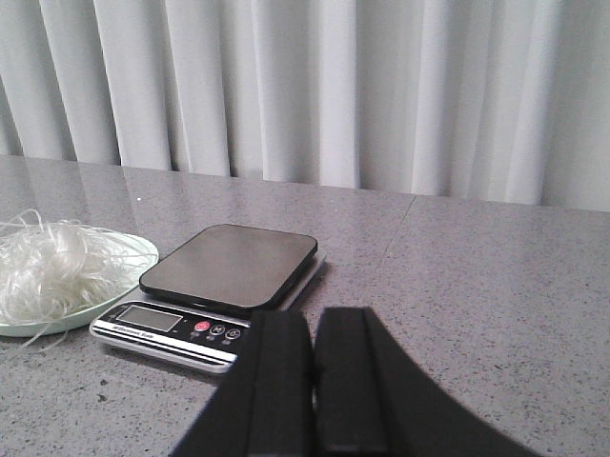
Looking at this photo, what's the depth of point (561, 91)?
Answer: About 60.6 cm.
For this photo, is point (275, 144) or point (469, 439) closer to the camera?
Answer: Point (469, 439).
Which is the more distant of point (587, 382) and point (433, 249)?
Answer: Point (433, 249).
